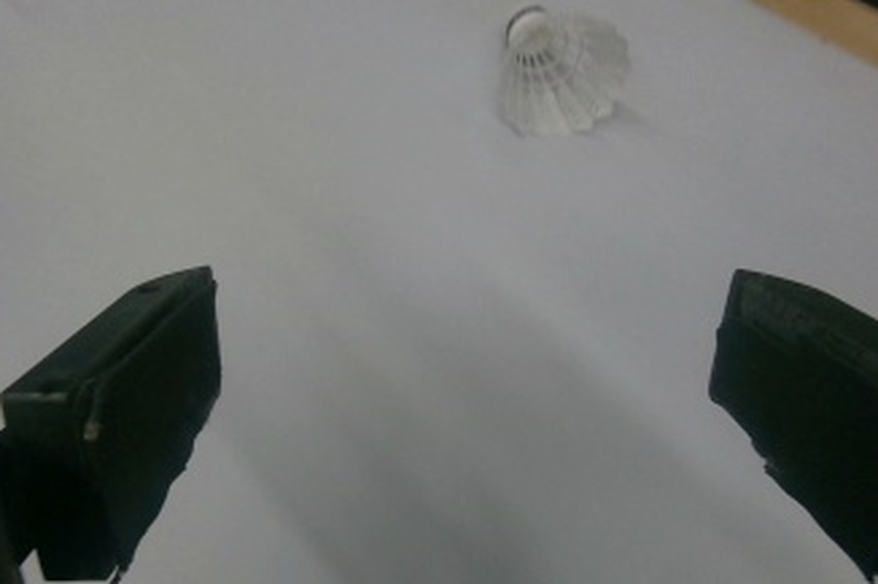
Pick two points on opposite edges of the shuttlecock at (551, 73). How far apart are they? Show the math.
Actual size ≈ 6.7 cm
Opposite edges: (503, 66), (623, 84)
Size in the image = sqrt((623 - 503)^2 + (84 - 66)^2) = 121 px
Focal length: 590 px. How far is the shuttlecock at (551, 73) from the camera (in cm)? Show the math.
Depth = focal length * actual size / size in the image = 590 * 6.7 / 121 = 32.7 cm
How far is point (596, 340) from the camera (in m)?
0.25
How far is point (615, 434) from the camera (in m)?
0.23
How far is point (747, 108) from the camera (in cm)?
33.4
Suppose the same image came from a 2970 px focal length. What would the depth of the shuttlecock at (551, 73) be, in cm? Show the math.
Depth = focal length * actual size / size in the image = 2970 * 6.7 / 121 = 164.5 cm
